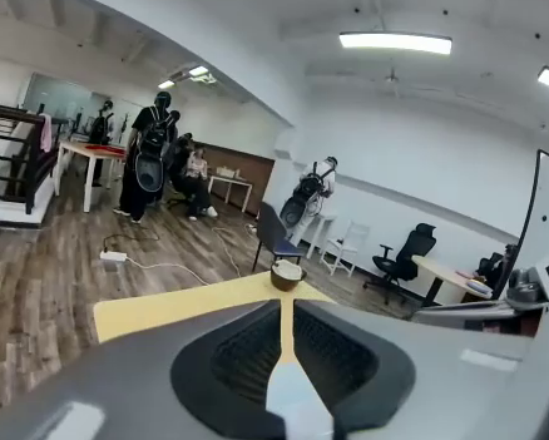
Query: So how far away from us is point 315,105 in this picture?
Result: Around 350.5 centimeters.
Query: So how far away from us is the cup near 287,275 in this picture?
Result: Around 59.2 centimeters.
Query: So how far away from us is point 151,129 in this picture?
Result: Around 194.0 centimeters.
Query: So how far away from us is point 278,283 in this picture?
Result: Around 59.4 centimeters.
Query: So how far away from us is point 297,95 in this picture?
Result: Around 330.5 centimeters.
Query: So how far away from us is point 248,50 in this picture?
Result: Around 219.0 centimeters.
